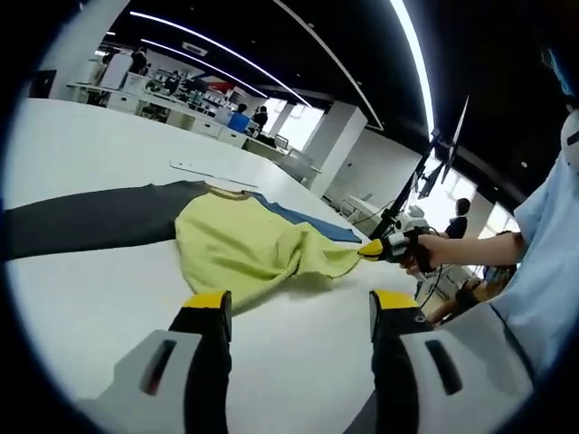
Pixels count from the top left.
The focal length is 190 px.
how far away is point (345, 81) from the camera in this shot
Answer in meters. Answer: Approx. 3.321 meters.
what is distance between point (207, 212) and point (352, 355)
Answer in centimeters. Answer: Approx. 31.9 centimeters.
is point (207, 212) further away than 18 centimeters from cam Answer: Yes.
